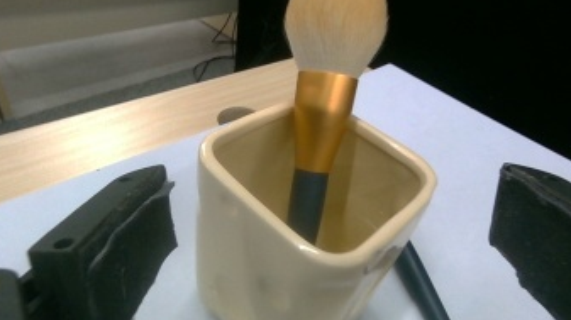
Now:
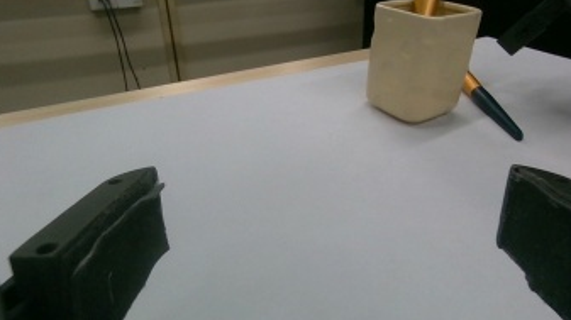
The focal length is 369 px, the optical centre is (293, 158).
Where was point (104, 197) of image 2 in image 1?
on the gripper
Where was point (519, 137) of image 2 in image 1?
out of view
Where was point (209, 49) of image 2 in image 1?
[21, 4]
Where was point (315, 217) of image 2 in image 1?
out of view
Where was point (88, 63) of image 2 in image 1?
out of view
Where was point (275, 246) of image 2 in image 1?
out of view
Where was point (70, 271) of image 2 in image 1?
on the gripper
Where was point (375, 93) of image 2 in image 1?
[212, 302]
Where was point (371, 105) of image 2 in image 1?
[210, 300]
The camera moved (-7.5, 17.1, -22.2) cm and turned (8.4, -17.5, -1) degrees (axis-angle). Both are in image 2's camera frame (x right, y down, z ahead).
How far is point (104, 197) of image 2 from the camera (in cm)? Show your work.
Same point in image 1: it moves with the camera, so can't triangulate
Estimated depth: about 7.5 cm
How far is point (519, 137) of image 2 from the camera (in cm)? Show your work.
Same point in image 1: out of view, so can't triangulate
Estimated depth: about 36.0 cm
